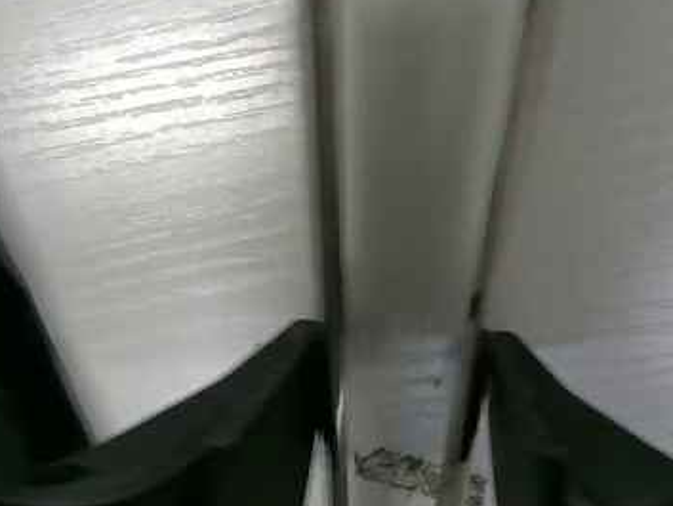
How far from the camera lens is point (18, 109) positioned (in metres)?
0.14

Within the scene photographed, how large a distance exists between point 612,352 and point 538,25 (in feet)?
0.22

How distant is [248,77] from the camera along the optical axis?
137 millimetres

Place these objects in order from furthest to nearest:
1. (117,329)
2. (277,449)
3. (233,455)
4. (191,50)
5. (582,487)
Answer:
(117,329), (191,50), (277,449), (233,455), (582,487)

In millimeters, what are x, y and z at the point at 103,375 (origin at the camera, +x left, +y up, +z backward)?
(49, -26, -165)

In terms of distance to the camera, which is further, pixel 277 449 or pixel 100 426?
pixel 100 426

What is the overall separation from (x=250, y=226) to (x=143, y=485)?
80 mm

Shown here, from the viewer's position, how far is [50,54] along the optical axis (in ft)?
0.46

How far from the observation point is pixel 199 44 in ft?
0.45

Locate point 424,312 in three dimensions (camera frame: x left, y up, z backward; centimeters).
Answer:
(-1.8, -1.2, -15.0)

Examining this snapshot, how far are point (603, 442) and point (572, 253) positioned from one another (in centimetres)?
6.3

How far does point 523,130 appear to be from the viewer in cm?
13.3

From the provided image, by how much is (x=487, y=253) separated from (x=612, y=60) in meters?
0.04

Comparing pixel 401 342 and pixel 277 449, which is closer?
pixel 277 449

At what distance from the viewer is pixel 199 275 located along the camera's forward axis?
0.504ft

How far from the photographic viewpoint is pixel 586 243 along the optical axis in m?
0.14

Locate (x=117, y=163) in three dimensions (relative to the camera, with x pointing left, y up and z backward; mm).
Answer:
(41, 17, -147)

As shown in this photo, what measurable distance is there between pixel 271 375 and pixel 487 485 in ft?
0.24

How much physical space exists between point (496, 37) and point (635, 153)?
0.03 m

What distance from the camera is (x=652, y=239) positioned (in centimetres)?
13.8

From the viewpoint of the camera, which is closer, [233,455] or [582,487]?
[582,487]

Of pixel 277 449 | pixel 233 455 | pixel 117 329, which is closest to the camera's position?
pixel 233 455

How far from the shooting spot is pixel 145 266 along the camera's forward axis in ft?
0.51
